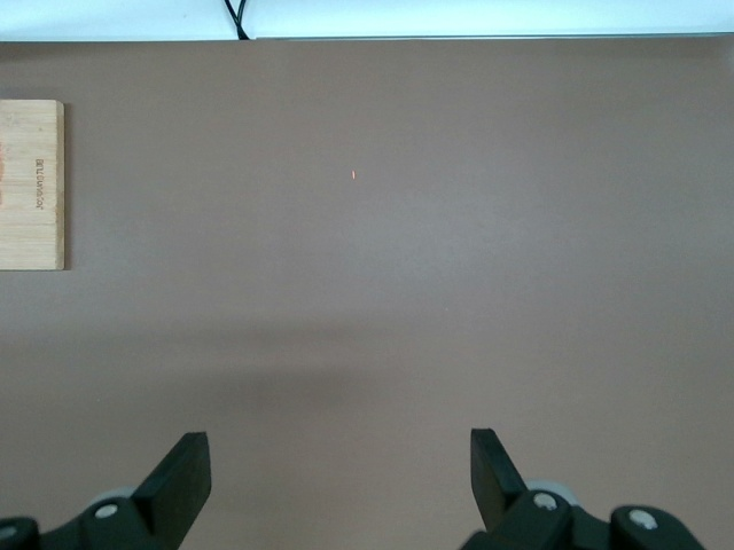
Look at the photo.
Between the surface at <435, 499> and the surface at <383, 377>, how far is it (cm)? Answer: around 18.9 cm
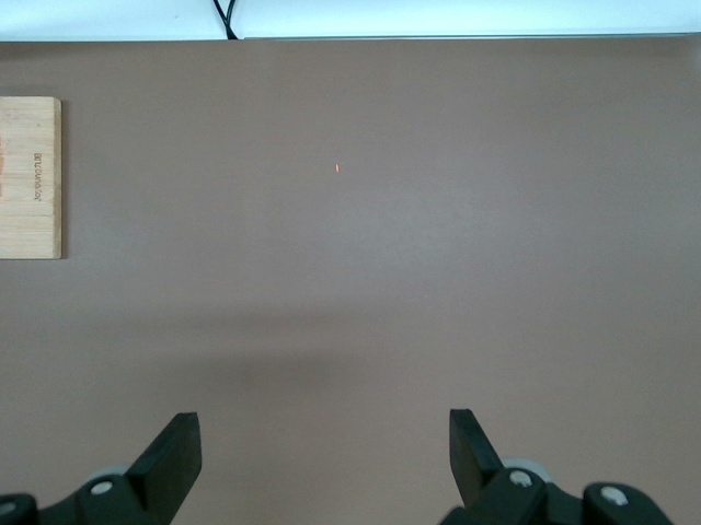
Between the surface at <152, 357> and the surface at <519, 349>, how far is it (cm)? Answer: around 54.6 cm
